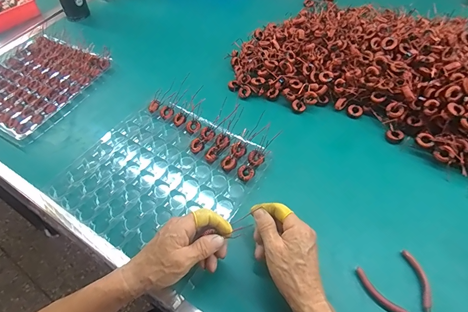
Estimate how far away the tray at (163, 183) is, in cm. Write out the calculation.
Opposite edges: (58, 177), (261, 177)
True size ≈ 34.6 cm
Size in the image = 261 − 58 = 203 px
Focal length ≈ 300 px
Depth = focal length × true size / size in the image = 300 × 34.6 / 203 = 51.1 cm
